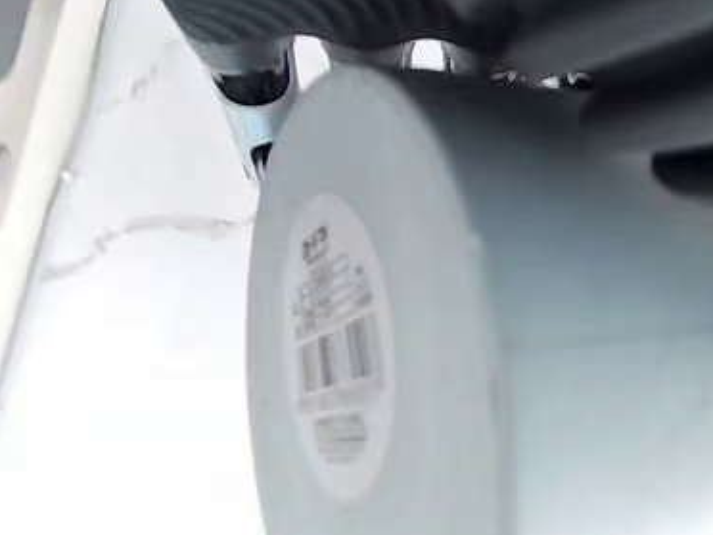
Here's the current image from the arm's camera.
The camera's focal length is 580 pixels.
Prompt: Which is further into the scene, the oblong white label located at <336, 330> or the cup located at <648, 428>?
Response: the oblong white label

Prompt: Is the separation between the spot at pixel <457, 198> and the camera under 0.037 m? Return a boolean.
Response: false

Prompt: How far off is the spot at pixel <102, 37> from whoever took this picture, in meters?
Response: 0.432 m

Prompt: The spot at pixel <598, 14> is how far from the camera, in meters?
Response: 0.050 m

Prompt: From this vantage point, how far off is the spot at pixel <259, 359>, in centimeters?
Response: 11.6 cm

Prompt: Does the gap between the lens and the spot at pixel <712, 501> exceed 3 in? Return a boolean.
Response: false

